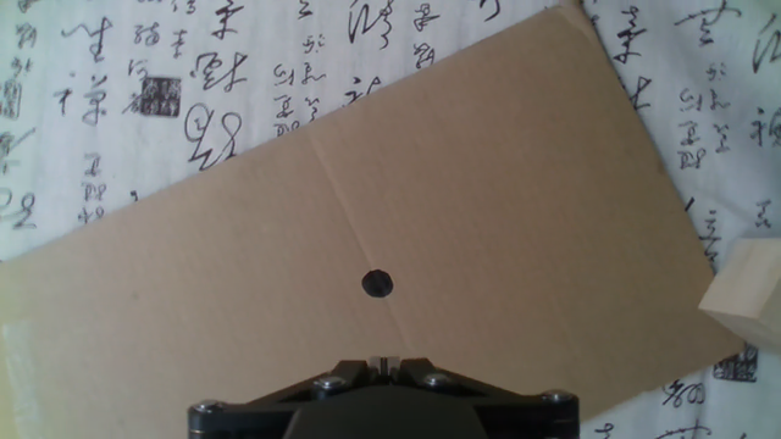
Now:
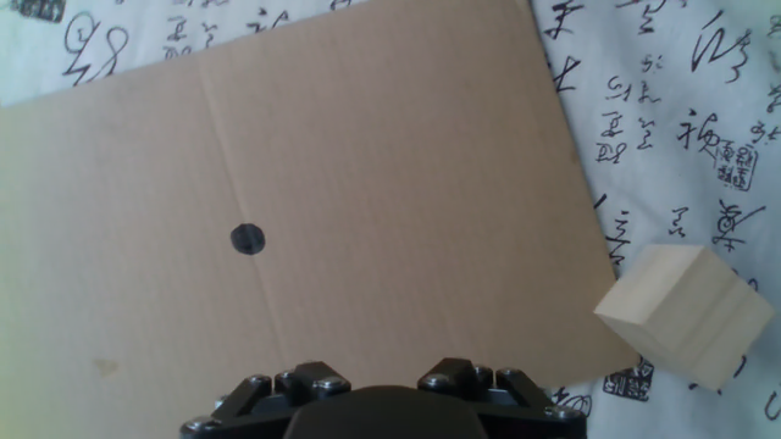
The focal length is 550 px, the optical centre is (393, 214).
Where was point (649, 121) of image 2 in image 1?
[723, 125]
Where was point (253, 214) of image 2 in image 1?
[378, 261]
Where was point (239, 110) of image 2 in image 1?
[351, 171]
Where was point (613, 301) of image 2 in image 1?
[714, 296]
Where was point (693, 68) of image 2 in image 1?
[755, 70]
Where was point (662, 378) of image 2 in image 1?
[768, 360]
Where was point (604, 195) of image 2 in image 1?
[692, 199]
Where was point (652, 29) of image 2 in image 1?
[711, 40]
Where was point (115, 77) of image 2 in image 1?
[236, 157]
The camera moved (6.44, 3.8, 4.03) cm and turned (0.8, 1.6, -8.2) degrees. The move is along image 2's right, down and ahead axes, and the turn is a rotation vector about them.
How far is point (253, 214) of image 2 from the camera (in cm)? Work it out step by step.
Same point in image 1: (378, 261)
Lens distortion: small
With the camera's turn undone = (378, 261) rotated by (-0.8, -1.6, 8.2) degrees = (356, 265)
Parallax in x = 356 - 253 = 103 px
Pixels from centre = 356 - 393 = -37 px
Depth = (focal length * move right - pixels from centre * move ahead) / parallax = (550 * 6.44 - (-37) * 4.03) / 103 = (3542 - (-149.11)) / 103 = 3691.11 / 103 = 35.8 cm
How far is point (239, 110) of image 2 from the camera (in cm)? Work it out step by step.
Same point in image 1: (351, 171)
Lens distortion: small
With the camera's turn undone = (351, 171) rotated by (-0.8, -1.6, 8.2) degrees = (342, 172)
Parallax in x = 342 - 239 = 103 px
Pixels from centre = 342 - 393 = -51 px
Depth = (focal length * move right - pixels from centre * move ahead) / parallax = (550 * 6.44 - (-51) * 4.03) / 103 = (3542 - (-205.53)) / 103 = 3747.53 / 103 = 36.4 cm
